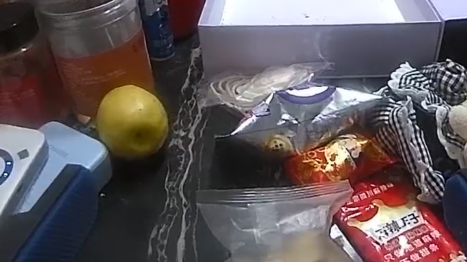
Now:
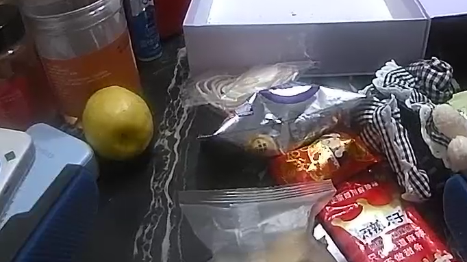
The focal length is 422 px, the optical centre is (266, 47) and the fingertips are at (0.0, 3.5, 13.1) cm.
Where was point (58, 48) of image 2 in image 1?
[72, 46]
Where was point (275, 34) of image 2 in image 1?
[290, 35]
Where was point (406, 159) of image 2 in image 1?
[422, 160]
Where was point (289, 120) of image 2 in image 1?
[306, 120]
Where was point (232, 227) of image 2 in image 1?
[250, 226]
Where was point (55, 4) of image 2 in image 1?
[69, 2]
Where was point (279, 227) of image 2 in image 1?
[297, 227]
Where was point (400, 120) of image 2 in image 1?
[416, 121]
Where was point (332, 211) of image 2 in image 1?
[348, 211]
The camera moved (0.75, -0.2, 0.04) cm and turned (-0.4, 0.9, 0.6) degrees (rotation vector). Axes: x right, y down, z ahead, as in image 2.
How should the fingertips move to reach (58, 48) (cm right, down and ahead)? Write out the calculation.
Same point in image 1: (72, 46)
Lens distortion: too large to triangulate
Estimated depth ≈ 29.4 cm
Right of the camera ≈ -15.8 cm
Down from the camera ≈ 0.1 cm
Offset = (right, down, depth) - fingertips = (-15.8, 0.1, 29.4) - (0.0, 3.5, 13.1) = (-15.8, -3.4, 16.3) cm
Would closing now pinch that exact spot? no
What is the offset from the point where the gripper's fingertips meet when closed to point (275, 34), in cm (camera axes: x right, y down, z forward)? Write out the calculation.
Same point in image 1: (290, 35)
Lens distortion: small
With the camera's turn undone = (290, 35) rotated by (0.4, -0.9, -0.6) degrees = (283, 32)
Parallax in x = 283 - 275 = 8 px, too small to triangulate
Estimated depth ≈ 36.8 cm
Right of the camera = (x - centre x) × depth / focal length = (275 - 266) × 36.8 / 422 = 0.8 cm
Down from the camera = (y - centre y) × depth / focal length = (34 - 47) × 36.8 / 422 = -1.1 cm
Offset = (right, down, depth) - fingertips = (0.8, -1.1, 36.8) - (0.0, 3.5, 13.1) = (0.8, -4.6, 23.7) cm
Would closing now pinch that exact spot? no
